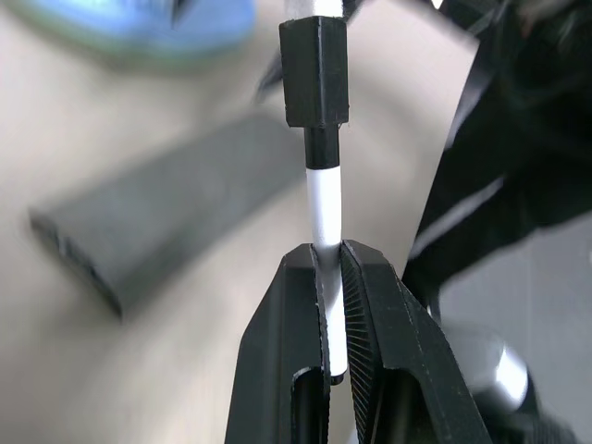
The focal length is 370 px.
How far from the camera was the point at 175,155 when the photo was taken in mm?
212

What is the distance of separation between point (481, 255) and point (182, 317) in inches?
35.92

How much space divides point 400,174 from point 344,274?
23.1cm

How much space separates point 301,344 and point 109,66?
25.5 centimetres

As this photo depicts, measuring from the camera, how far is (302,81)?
3.34 inches

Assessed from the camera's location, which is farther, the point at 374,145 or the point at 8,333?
the point at 374,145

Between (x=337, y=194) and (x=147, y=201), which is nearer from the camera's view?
(x=337, y=194)

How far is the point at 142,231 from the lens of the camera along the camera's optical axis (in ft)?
0.569

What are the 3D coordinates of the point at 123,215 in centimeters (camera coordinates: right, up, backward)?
(-8.4, 0.5, -17.4)

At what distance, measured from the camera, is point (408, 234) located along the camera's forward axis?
26.5cm

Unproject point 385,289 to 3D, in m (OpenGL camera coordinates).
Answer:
(0.017, -0.013, -0.071)

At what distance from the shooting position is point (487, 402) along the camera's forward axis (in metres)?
0.331

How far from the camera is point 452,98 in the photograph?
0.438m

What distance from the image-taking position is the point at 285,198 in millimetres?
231

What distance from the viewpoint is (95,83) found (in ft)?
0.749

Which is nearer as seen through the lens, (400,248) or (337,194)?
(337,194)

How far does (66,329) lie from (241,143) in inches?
5.78

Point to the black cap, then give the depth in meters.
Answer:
(314, 72), 0.083 meters
